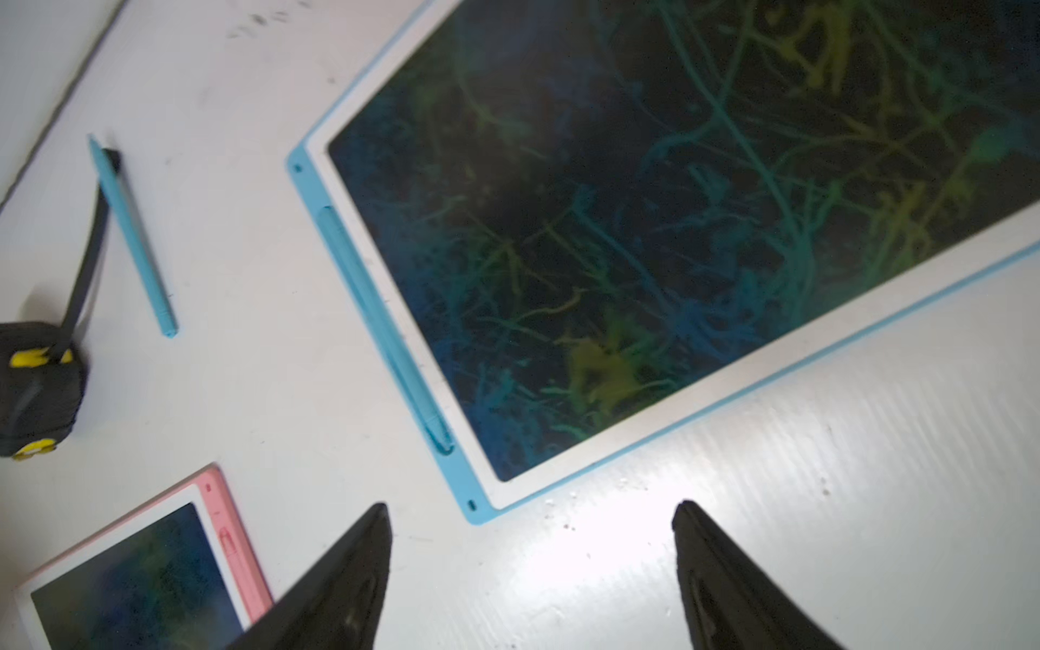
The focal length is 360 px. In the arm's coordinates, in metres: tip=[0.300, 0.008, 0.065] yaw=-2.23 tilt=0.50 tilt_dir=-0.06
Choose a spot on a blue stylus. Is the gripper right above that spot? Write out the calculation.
Blue stylus: pixel (106, 174)
Going straight down, the gripper lands at: (565, 446)
Error right in the picture ≈ -0.280 m
Error up in the picture ≈ 0.123 m
Picture right, in the arm's axes = (cos(yaw), sin(yaw)) = (cos(-2.23), sin(-2.23)) = (-0.612, -0.790)
Picture up, in the arm's axes = (-sin(yaw), cos(yaw)) = (0.790, -0.612)
Move = error right × picture right + error up × picture up = -0.280 × (-0.612, -0.790) + 0.123 × (0.790, -0.612) = (0.269, 0.146) m
Target = tip + move = (0.300, 0.008) + (0.269, 0.146) = (0.569, 0.154) m
Distance to move = √(0.269² + 0.146²) = 0.306 m
Lined up (within 0.02 m)? 0.306 ≥ 0.02, so no
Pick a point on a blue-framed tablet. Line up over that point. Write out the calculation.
Blue-framed tablet: pixel (626, 201)
Going straight down, the gripper lands at: (565, 446)
Error right in the picture ≈ 0.023 m
Error up in the picture ≈ 0.090 m
Picture right, in the arm's axes = (cos(yaw), sin(yaw)) = (cos(-2.23), sin(-2.23)) = (-0.612, -0.790)
Picture up, in the arm's axes = (-sin(yaw), cos(yaw)) = (0.790, -0.612)
Move = error right × picture right + error up × picture up = 0.023 × (-0.612, -0.790) + 0.090 × (0.790, -0.612) = (0.057, -0.073) m
Target = tip + move = (0.300, 0.008) + (0.057, -0.073) = (0.357, -0.065) m
Distance to move = √(0.057² + (-0.073)²) = 0.093 m
Lined up already (within 0.02 m)? 0.093 ≥ 0.02, so no
